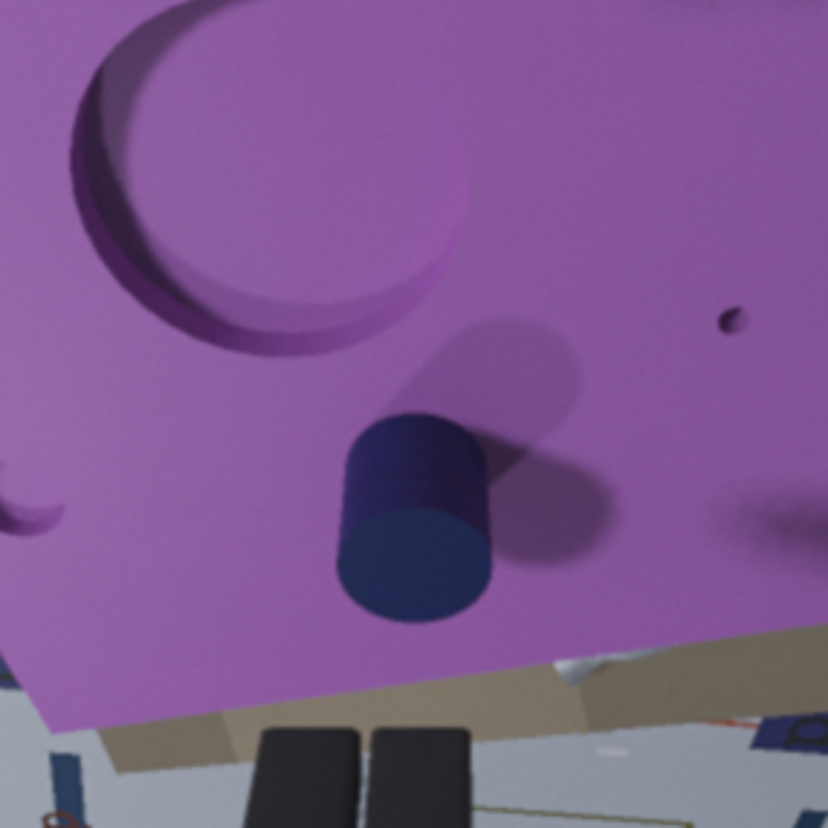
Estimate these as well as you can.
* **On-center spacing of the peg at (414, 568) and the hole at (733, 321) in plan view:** 2.2in
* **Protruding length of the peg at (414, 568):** 0.9in
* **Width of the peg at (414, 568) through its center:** 0.9in
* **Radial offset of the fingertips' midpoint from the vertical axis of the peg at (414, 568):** 0.8in
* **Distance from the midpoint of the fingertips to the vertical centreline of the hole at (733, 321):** 2.1in
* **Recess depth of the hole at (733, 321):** 0.2in
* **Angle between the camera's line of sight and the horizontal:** 54 deg
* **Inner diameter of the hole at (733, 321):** 0.2in
